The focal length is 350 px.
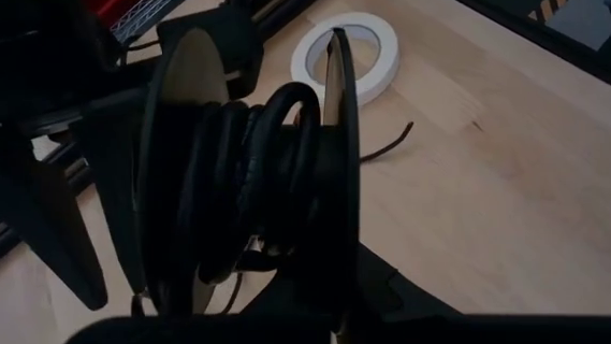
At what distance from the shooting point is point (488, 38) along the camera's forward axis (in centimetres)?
33.4

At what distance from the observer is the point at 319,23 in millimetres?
391

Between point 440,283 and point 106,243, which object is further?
point 106,243

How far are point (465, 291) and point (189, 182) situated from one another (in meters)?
0.244

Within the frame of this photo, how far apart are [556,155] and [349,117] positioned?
269 millimetres

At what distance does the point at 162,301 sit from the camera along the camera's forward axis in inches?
3.24

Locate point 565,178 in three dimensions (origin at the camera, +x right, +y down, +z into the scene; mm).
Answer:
(198, 5, 265)

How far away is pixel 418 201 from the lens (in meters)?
0.294

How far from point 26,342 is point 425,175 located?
1.482ft

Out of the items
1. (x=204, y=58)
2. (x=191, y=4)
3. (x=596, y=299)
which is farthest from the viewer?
(x=191, y=4)

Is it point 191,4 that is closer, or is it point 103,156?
point 103,156

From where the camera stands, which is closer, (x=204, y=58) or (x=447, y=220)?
(x=204, y=58)

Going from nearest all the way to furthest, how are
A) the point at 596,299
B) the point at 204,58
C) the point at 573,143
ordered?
the point at 204,58
the point at 596,299
the point at 573,143

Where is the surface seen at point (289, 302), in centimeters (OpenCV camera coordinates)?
(-0.3, 2.3, 6.1)

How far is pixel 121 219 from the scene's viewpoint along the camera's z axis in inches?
6.40

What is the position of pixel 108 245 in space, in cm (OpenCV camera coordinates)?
(-22.2, 8.3, 38.6)

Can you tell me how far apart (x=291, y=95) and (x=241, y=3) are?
0.373 meters

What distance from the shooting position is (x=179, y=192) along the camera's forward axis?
0.279 feet

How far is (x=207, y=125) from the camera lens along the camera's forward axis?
8.8 centimetres

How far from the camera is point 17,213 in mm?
139

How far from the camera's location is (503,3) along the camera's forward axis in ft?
1.124

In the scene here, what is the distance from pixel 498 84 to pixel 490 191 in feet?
0.335

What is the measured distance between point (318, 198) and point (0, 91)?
142mm
